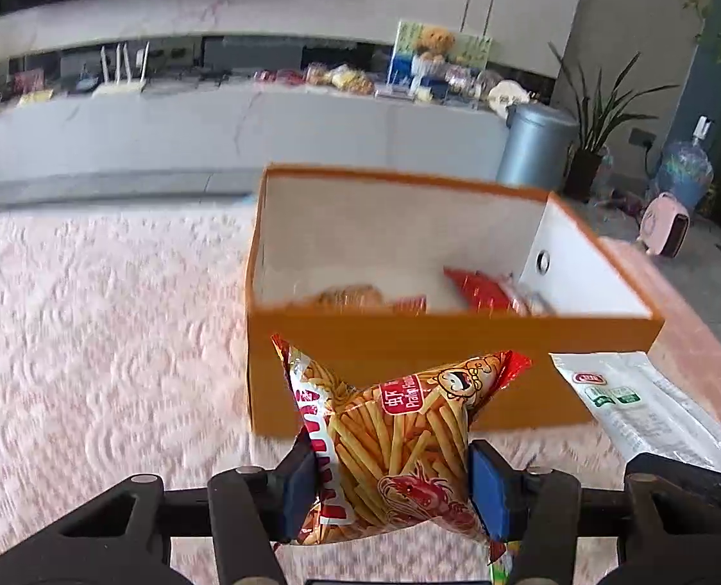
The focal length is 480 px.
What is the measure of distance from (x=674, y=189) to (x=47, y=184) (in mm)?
2818

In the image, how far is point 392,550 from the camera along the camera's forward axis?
0.26 m

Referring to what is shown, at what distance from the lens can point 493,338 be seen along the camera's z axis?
281 mm

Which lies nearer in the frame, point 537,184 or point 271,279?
point 271,279

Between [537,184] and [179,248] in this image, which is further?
[537,184]

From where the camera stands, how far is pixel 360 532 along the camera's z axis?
0.13 m

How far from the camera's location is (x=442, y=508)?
128 millimetres

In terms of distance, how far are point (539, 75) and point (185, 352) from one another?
2.02 metres

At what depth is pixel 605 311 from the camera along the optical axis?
37.8 cm

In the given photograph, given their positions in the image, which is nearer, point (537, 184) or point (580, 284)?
point (580, 284)

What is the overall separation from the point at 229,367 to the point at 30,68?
2019mm

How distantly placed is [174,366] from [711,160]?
289.8 centimetres

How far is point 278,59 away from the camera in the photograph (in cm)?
176.3

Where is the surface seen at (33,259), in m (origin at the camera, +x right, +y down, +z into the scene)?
(-0.377, -0.046, 0.458)

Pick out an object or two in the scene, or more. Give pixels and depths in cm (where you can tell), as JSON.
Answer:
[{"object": "pink lace cloth", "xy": [76, 345]}, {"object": "brownish snack", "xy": [352, 297]}, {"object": "orange box", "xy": [354, 347], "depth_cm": 27.0}, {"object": "small green packet", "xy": [500, 569]}]

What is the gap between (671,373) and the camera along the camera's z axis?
43.3 centimetres

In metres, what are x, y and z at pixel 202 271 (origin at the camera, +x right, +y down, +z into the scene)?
(-0.161, -0.023, 0.470)

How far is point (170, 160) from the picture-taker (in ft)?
5.36
